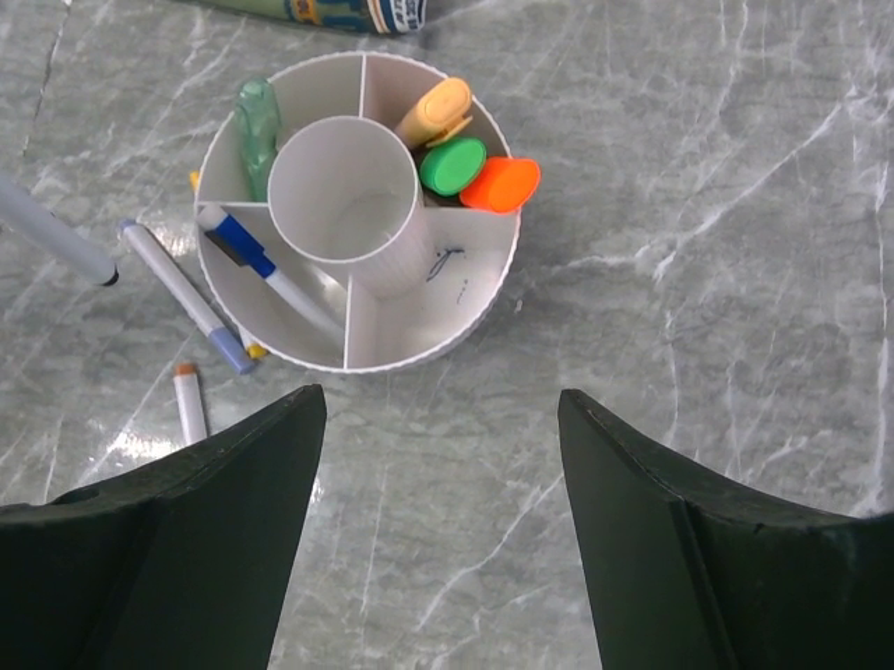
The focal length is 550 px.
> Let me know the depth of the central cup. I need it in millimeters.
297 millimetres
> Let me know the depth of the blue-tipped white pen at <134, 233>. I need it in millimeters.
338 millimetres
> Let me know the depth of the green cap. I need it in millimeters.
218 millimetres
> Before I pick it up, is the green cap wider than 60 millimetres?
no
